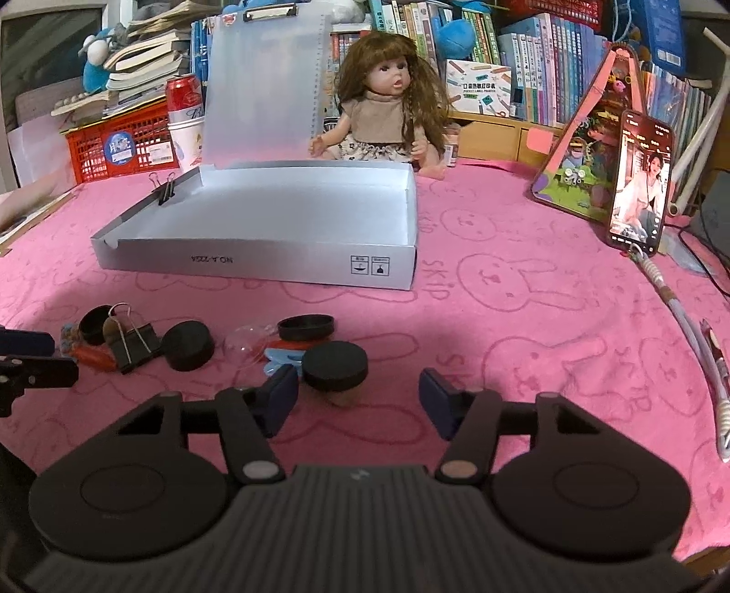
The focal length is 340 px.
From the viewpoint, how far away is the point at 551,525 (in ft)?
0.123

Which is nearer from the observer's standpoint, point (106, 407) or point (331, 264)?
point (106, 407)

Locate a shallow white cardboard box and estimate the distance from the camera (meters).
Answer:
(274, 219), 0.336 meters

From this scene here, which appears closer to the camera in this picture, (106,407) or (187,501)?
(187,501)

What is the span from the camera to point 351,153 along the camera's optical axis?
51.6cm

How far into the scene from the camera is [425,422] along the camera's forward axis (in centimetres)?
15.7

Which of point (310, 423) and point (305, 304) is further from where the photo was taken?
point (305, 304)

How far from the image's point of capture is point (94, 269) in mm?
268

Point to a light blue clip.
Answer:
(281, 358)

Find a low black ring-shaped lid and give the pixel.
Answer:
(306,327)

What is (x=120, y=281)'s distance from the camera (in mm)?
252

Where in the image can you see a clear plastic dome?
(249, 342)

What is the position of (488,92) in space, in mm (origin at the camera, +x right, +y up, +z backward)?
(221, 344, -489)

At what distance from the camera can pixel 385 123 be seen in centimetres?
47.5

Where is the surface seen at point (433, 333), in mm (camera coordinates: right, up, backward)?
(45, -27, -210)

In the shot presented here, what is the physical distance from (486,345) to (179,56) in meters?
0.689

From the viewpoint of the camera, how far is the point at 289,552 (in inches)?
1.44

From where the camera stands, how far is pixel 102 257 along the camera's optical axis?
0.841 ft

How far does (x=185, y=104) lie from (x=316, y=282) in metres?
0.462

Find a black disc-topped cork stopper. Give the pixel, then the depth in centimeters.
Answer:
[336, 370], 15.9 centimeters

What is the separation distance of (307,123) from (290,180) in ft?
0.484

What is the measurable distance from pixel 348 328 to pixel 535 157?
51.5cm
